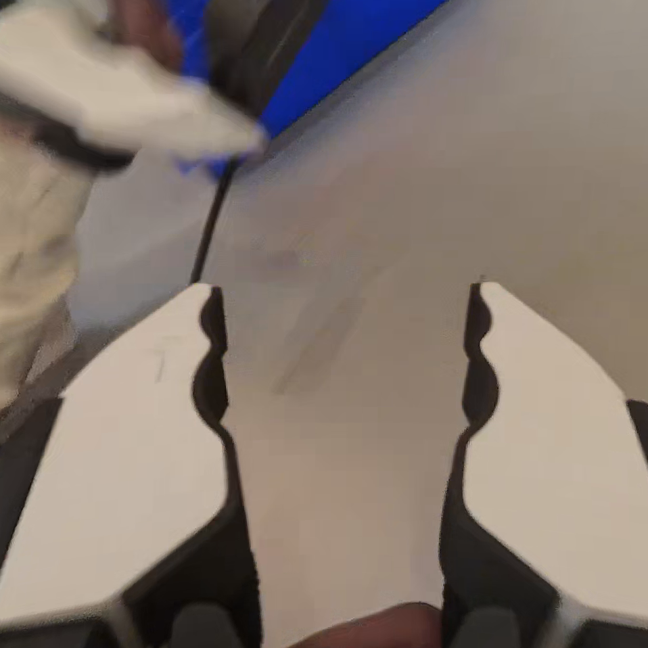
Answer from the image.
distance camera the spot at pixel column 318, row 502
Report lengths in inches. About 10.8 inches
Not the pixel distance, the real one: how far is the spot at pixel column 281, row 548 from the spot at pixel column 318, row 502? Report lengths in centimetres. About 2.9 centimetres
